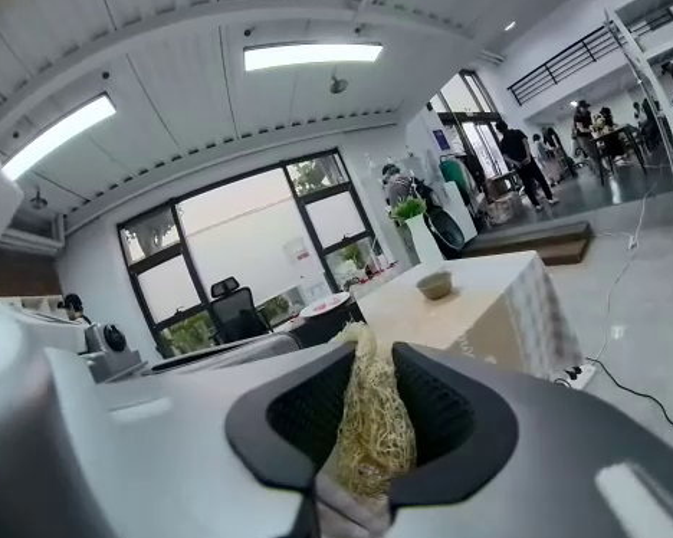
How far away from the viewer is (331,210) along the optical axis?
324.5 cm

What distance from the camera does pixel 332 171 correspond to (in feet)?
10.72

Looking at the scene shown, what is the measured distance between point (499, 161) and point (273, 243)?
18.259 feet

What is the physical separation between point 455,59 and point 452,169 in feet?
5.80

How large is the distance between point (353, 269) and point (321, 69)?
8.432 feet

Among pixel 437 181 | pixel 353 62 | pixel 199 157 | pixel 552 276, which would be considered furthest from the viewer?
pixel 437 181

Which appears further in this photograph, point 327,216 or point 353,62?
point 327,216

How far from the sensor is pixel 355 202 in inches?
130.45

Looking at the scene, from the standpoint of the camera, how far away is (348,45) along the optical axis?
1214mm

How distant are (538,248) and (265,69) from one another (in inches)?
137.08

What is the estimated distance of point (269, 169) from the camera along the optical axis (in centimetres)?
304.7

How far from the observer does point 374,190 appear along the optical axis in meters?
2.79

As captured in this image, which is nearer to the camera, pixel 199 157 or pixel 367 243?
pixel 199 157

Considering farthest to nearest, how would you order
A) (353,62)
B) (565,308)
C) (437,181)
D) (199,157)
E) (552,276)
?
(437,181), (199,157), (353,62), (552,276), (565,308)

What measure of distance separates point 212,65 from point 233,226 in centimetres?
200.0

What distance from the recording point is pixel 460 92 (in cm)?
393.7

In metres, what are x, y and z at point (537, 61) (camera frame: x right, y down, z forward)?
(4.984, -5.354, 2.508)

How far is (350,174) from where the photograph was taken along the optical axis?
10.576ft

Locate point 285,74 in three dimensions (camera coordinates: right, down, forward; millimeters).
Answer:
(-620, -1950, 1723)

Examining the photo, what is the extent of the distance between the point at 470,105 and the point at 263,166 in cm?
539.3

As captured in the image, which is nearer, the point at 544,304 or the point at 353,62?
the point at 544,304

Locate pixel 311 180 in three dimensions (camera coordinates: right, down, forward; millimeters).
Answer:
(-417, -1343, 3186)

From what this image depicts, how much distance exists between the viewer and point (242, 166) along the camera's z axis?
2.84 m
